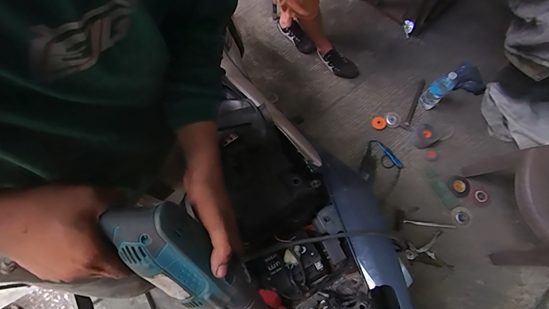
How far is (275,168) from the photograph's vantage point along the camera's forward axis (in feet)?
2.100

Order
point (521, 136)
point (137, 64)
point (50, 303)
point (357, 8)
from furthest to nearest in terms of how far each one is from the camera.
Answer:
point (357, 8), point (521, 136), point (50, 303), point (137, 64)

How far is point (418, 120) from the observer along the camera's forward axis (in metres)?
1.433

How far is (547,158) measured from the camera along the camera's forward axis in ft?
3.637

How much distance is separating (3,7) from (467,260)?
1582mm

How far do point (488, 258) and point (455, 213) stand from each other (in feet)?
0.720

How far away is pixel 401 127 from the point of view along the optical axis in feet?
4.804

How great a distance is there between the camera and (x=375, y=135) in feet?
4.743

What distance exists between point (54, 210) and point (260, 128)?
0.457 m

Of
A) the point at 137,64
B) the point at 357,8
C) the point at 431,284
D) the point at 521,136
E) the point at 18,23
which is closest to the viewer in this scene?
the point at 18,23

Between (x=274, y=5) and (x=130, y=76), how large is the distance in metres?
1.587

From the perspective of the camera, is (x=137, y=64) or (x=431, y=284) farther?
(x=431, y=284)

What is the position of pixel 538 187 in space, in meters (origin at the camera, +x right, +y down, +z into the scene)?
(1.015, 0.129, 1.124)

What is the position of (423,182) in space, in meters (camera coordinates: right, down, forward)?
(0.703, 0.130, 1.378)

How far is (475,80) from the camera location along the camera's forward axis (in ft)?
4.879

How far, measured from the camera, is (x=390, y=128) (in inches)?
56.78

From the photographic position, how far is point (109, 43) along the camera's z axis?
224mm

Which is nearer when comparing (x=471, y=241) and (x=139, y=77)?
(x=139, y=77)

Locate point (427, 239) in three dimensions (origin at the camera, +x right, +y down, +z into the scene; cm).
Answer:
(66.8, 37.0, 127.9)

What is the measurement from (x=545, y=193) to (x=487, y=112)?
481 mm

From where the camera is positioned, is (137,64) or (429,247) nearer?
(137,64)

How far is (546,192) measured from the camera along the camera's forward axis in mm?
1120

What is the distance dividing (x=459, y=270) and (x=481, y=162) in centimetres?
50.7
